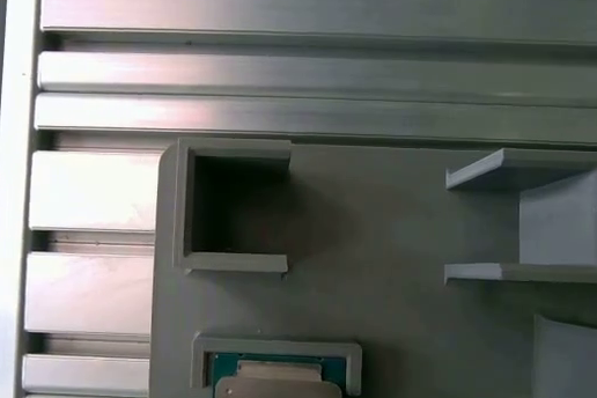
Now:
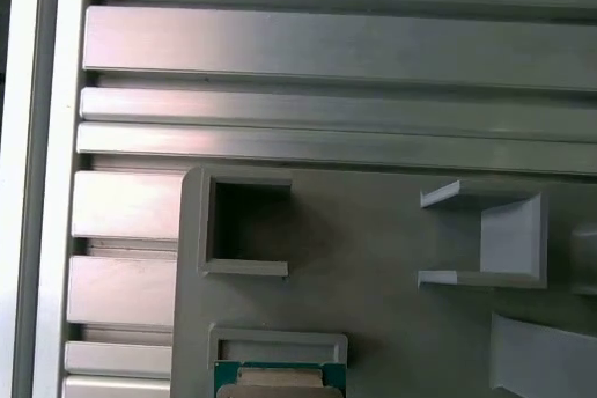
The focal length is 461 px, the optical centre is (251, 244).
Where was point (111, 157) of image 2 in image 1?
[77, 135]
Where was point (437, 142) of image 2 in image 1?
[464, 111]
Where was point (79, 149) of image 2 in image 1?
[37, 125]
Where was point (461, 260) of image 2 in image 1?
[495, 252]
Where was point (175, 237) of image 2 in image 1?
[152, 228]
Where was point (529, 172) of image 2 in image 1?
[574, 146]
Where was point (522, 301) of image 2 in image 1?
[570, 300]
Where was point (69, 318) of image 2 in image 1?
[28, 327]
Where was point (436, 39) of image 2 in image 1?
out of view
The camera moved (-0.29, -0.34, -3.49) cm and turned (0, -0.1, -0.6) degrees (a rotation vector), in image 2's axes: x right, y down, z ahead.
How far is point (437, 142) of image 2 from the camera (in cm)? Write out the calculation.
Match in image 1: (464, 111)
Lens distortion: small
With the camera's turn undone = (464, 111) rotated by (0, 0.1, 0.6) degrees = (466, 113)
Disparity in x = 466 - 437 = 29 px
Pixels from centre = 466 - 251 = 215 px
Depth = (focal length · move right - pixels from centre · move ahead) / disparity = (461 · (-0.29) - 215 · (-3.49)) / 29 = (-133.69 - (-750.35)) / 29 = 616.66 / 29 = 21.3 cm
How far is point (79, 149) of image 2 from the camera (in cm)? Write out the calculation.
Match in image 1: (37, 125)
Lens distortion: small
With the camera's turn undone = (37, 125) rotated by (0, 0.1, 0.6) degrees = (39, 123)
Disparity in x = 39 - 79 = -40 px
Pixels from centre = 39 - 251 = -212 px
Depth = (focal length · move right - pixels from centre · move ahead) / disparity = (461 · (-0.29) - (-212) · (-3.49)) / (-40) = (-133.69 - 739.88) / (-40) = -873.57 / (-40) = 21.8 cm
